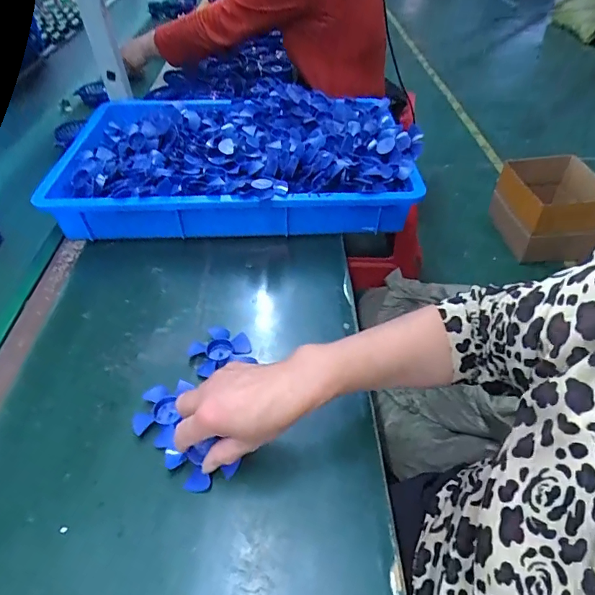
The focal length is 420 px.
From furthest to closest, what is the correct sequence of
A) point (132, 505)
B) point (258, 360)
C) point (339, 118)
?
point (339, 118), point (258, 360), point (132, 505)

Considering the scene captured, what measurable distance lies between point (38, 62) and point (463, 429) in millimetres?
1514

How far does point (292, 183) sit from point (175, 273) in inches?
8.52

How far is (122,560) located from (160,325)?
262 mm

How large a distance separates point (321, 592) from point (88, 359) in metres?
0.348

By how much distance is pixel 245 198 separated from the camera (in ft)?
1.945

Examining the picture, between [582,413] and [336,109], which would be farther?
[336,109]

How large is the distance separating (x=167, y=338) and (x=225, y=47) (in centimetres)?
79.9

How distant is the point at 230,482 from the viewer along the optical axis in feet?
1.317

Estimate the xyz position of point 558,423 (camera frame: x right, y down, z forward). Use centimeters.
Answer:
(15.4, 7.4, 24.9)

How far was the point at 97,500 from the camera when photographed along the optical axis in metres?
0.386

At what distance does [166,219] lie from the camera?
0.614 meters

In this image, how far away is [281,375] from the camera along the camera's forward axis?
1.166 ft

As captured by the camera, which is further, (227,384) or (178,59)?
(178,59)

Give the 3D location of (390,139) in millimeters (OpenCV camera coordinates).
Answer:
(150, -256, 684)

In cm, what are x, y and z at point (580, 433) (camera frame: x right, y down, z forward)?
(15.9, 7.6, 23.6)

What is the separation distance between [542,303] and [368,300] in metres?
0.995

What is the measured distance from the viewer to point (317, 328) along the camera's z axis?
53.7 cm

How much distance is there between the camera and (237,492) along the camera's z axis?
0.395 m

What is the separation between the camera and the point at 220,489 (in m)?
0.396

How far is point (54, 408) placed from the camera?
0.444 meters

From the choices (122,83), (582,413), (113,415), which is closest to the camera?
(582,413)
